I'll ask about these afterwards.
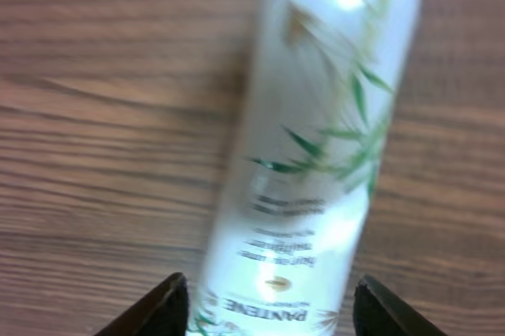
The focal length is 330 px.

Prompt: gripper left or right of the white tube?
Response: left

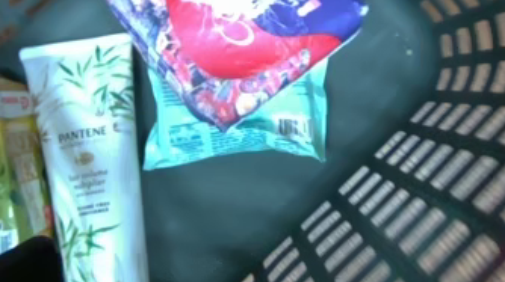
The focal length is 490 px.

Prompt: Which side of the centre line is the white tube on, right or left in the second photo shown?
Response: left

